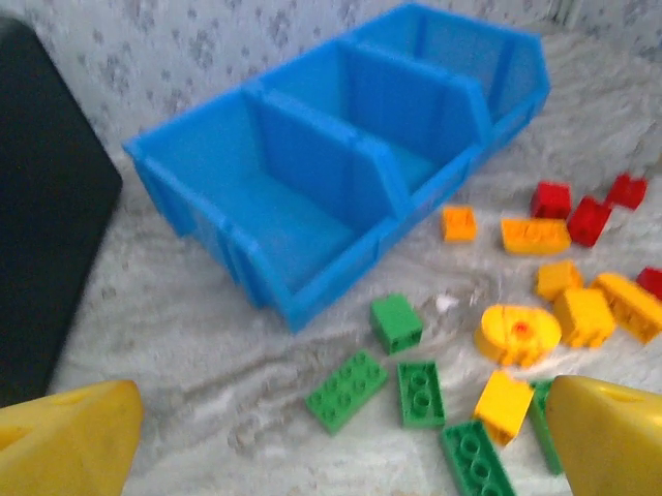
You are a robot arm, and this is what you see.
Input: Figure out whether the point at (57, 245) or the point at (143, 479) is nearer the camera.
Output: The point at (143, 479)
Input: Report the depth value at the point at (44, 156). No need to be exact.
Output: 0.37 m
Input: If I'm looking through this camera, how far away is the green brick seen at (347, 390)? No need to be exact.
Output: 0.32 m
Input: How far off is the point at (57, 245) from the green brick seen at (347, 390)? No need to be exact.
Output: 0.29 m
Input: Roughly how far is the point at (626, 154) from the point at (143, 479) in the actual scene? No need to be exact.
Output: 0.63 m
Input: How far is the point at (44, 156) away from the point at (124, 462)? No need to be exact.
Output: 0.38 m
